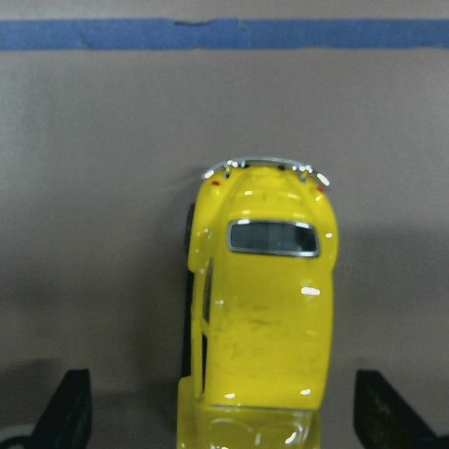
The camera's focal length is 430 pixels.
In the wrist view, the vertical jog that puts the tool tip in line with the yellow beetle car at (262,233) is 6cm up.
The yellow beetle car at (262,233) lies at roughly 13cm from the camera.
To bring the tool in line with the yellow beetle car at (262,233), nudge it right.
